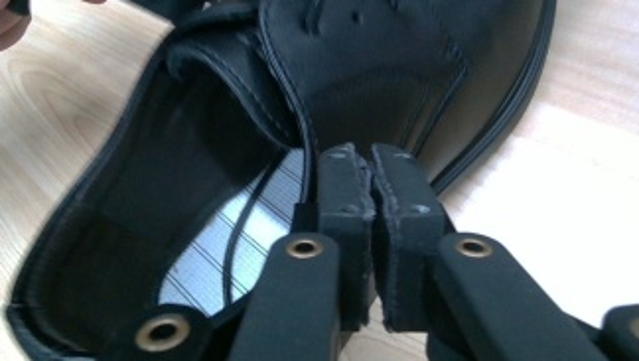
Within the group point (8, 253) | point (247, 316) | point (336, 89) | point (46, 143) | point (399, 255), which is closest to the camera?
point (247, 316)

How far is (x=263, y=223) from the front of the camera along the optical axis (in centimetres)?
19.5

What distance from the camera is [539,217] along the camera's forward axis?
0.545 ft

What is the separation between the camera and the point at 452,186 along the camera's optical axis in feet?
0.582

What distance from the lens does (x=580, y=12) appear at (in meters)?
0.192

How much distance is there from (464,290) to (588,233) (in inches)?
4.92

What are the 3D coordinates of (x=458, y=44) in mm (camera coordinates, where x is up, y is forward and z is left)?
(46, 142, -47)

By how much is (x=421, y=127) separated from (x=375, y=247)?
67 millimetres

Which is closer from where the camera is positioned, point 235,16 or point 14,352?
point 235,16

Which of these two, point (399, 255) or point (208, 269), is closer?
point (399, 255)

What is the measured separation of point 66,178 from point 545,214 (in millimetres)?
266

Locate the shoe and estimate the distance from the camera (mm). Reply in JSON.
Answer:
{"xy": [355, 50], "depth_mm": 110}

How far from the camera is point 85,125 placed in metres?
0.282

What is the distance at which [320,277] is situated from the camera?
0.217ft

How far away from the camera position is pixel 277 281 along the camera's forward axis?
0.065m

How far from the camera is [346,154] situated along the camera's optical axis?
4.02 inches

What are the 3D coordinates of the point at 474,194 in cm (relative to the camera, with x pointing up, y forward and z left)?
(-0.6, 17.8, -6.5)

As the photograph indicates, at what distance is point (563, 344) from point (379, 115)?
8.0cm
